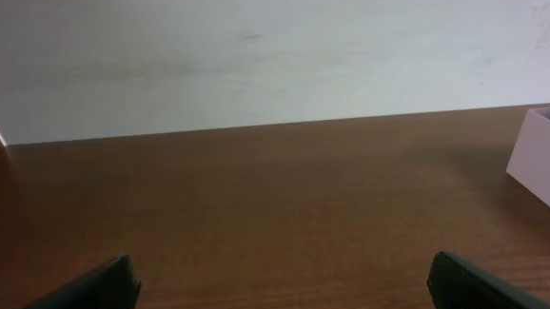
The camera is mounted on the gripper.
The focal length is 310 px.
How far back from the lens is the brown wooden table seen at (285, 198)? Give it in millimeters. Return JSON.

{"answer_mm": 413}

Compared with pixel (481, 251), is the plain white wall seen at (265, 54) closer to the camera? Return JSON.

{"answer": false}

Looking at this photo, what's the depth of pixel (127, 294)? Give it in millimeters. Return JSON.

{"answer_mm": 92}

